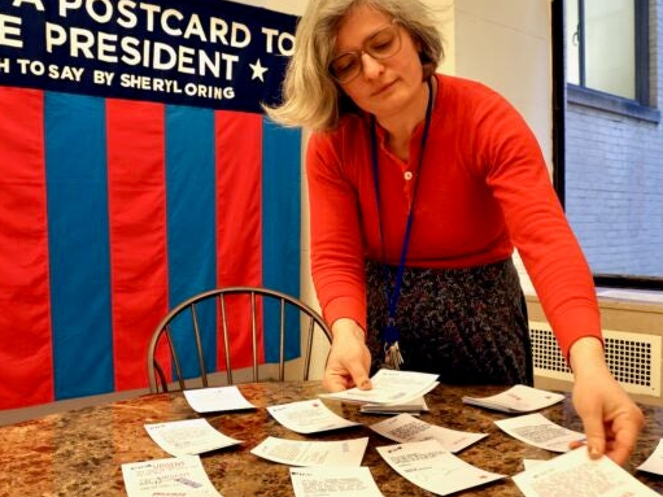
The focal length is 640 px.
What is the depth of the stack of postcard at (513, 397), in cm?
120.2
